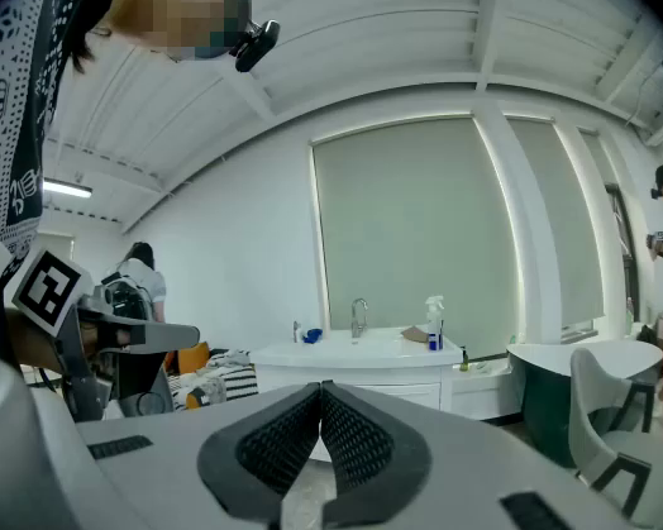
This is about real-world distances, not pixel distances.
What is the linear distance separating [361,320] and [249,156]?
1.896m

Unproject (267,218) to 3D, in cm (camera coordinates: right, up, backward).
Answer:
(-54.0, 40.7, -156.2)

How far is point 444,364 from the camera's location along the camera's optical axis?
65.4cm

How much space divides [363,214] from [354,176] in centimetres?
36.5

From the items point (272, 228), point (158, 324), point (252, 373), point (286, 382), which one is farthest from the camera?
point (272, 228)

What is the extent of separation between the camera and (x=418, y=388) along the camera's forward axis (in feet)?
2.192

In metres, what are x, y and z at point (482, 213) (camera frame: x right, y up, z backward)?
(1.179, 0.432, -1.271)

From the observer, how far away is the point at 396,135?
1528 millimetres

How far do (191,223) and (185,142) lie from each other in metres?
0.911

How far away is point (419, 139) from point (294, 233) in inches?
53.89

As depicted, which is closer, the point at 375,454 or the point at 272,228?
the point at 375,454

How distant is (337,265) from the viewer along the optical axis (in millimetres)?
1520

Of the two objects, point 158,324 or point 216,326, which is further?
point 216,326

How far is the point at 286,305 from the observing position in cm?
140.5

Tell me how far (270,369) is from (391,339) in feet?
2.388

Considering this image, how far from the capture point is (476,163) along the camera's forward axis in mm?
1320

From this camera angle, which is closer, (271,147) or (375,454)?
(375,454)

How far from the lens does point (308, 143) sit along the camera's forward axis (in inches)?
64.58

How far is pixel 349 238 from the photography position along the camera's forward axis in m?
1.520

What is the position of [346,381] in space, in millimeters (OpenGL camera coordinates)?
(71, -527, -766)

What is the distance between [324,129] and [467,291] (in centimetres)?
179.9

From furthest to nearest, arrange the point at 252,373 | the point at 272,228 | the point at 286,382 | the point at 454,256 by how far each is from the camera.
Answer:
the point at 272,228 > the point at 454,256 > the point at 252,373 > the point at 286,382

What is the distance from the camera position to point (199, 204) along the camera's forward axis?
73.39 inches
